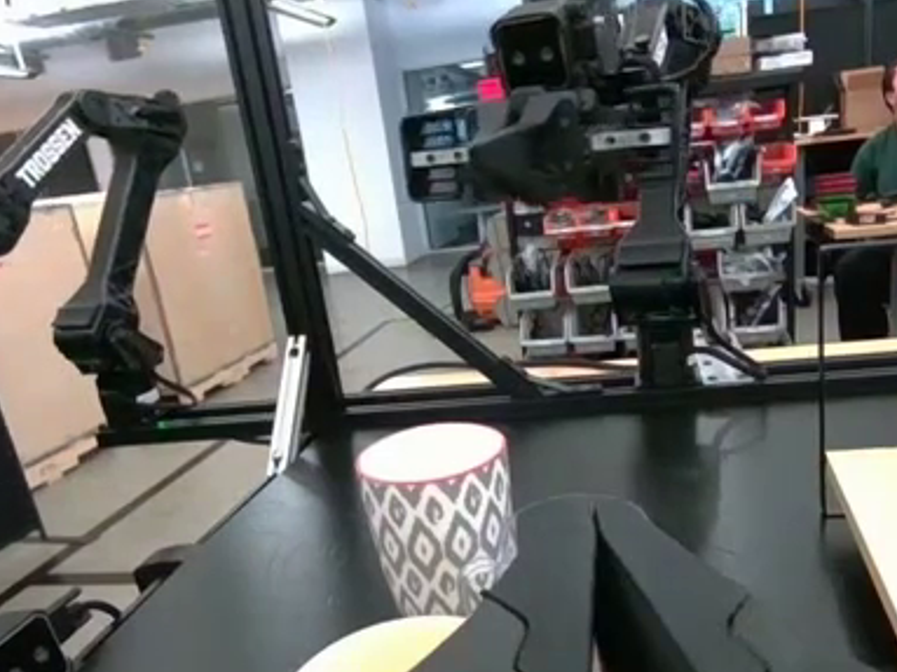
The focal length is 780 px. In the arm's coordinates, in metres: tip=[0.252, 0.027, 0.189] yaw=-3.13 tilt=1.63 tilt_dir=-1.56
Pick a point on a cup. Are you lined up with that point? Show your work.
Cup: pixel (434, 469)
Where the gripper would land, going straight down: below the picture
Error right in the picture ≈ -0.055 m
Error up in the picture ≈ 0.196 m
Picture right, in the arm's axes = (cos(yaw), sin(yaw)) = (cos(-3.13), sin(-3.13)) = (-1.000, -0.012)
Picture up, in the arm's axes = (-sin(yaw), cos(yaw)) = (0.012, -1.000)
Move = error right × picture right + error up × picture up = -0.055 × (-1.000, -0.012) + 0.196 × (0.012, -1.000) = (0.057, -0.195) m
Goal = tip + move = (0.252, 0.027) + (0.057, -0.195) = (0.309, -0.168) m
Distance to move = √(0.057² + (-0.195)²) = 0.203 m
Lined up (within 0.02 m)? 0.203 ≥ 0.02, so no
